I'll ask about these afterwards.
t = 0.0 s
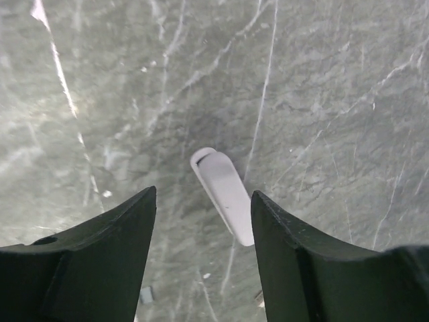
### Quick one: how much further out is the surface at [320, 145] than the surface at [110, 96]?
Around 7.6 centimeters, I think.

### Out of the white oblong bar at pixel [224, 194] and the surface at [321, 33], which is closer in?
The white oblong bar at pixel [224, 194] is nearer.

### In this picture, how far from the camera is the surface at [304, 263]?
About 6.3 centimeters.

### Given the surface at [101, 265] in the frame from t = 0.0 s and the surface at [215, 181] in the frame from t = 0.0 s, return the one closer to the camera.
Pretty sure it's the surface at [101, 265] in the frame from t = 0.0 s.

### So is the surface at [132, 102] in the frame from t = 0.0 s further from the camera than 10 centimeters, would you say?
Yes

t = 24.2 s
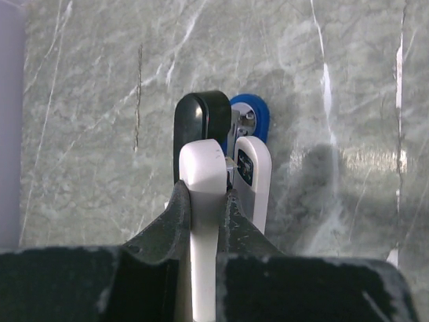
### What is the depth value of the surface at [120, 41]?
Roughly 32.0 centimeters from the viewpoint.

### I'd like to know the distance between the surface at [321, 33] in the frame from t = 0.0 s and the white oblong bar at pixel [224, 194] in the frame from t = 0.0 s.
Estimated: 21.1 centimeters.

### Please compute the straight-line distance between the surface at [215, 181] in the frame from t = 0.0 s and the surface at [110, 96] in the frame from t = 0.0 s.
Close to 12.1 centimeters.

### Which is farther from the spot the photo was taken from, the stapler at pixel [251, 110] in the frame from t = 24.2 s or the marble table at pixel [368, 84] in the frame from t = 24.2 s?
That would be the stapler.

